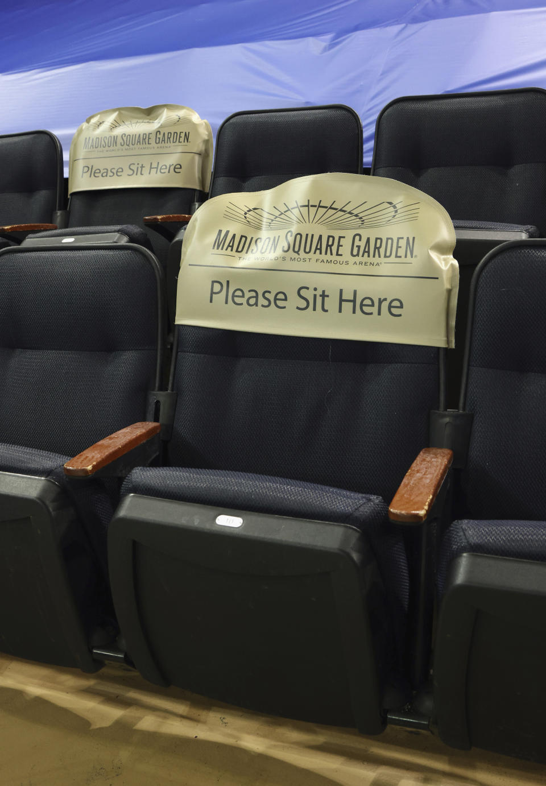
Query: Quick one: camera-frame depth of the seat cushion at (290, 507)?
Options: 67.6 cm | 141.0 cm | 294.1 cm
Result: 141.0 cm
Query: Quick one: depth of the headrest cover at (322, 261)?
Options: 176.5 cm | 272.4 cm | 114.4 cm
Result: 176.5 cm
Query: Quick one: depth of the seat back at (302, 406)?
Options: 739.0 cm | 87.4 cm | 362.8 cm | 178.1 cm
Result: 178.1 cm
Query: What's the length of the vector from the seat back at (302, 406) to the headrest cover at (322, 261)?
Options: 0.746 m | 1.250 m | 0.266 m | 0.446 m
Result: 0.266 m
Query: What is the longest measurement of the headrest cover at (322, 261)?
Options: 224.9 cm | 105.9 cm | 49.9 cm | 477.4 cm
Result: 49.9 cm
